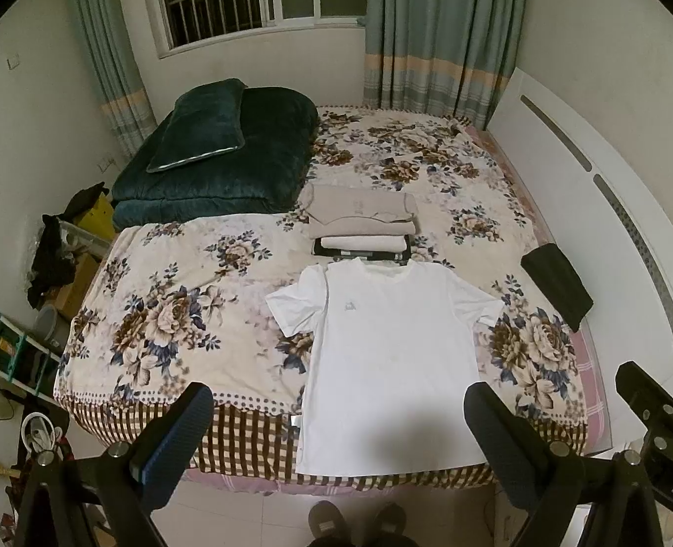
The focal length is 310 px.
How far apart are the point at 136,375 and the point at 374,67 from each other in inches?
73.57

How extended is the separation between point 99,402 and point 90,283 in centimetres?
96.0

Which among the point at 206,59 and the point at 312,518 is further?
the point at 206,59

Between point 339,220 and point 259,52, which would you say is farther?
point 259,52

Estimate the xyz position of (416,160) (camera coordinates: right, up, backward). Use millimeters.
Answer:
(350, 502, -1243)

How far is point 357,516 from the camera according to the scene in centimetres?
85.3

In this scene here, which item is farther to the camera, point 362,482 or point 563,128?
point 563,128

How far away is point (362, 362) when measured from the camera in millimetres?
730

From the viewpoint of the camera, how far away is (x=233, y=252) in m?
0.935

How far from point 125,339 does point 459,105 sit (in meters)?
2.109

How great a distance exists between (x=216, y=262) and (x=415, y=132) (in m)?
1.151

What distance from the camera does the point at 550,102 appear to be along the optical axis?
3.435 ft

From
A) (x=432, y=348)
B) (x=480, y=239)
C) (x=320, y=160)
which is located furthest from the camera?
(x=320, y=160)

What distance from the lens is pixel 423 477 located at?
582mm

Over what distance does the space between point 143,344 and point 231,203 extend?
57.3 cm

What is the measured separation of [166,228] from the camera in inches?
40.24

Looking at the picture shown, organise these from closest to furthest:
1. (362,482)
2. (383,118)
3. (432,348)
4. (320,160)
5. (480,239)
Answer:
(362,482)
(432,348)
(480,239)
(320,160)
(383,118)

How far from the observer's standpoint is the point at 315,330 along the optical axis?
77.6cm

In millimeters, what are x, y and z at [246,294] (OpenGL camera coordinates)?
(-257, -58, -840)

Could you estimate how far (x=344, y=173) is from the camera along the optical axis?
3.852 feet

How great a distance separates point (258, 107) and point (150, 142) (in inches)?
21.06

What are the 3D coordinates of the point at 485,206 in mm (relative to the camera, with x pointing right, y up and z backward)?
(586, 272, -1077)

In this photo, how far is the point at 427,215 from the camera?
103.8 cm
